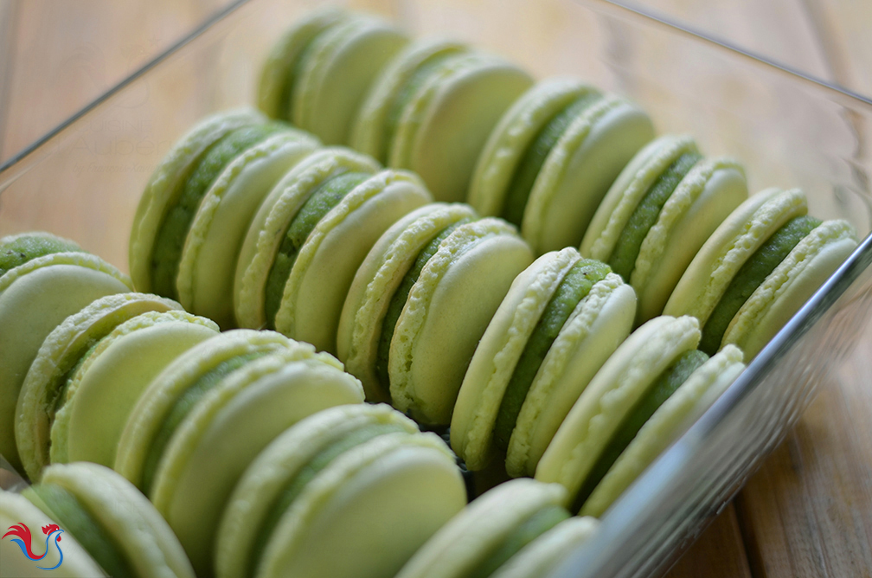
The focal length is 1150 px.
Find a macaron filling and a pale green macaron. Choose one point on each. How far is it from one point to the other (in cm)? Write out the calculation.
Macaron filling: at (544, 343), depth ≈ 20.9 cm
Pale green macaron: at (538, 359), depth ≈ 20.9 cm
Offset across the image ≈ 0.3 cm
Depth offset = 20.9 − 20.9 = 0.0 cm
Distance = √(offset across the image² + depth offset²) = √(0.3² + 0.0²) = 0.3 cm
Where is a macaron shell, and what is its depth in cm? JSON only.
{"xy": [503, 355], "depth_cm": 20.6}
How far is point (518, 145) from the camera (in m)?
0.252
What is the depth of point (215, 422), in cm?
19.1
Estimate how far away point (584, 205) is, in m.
0.248
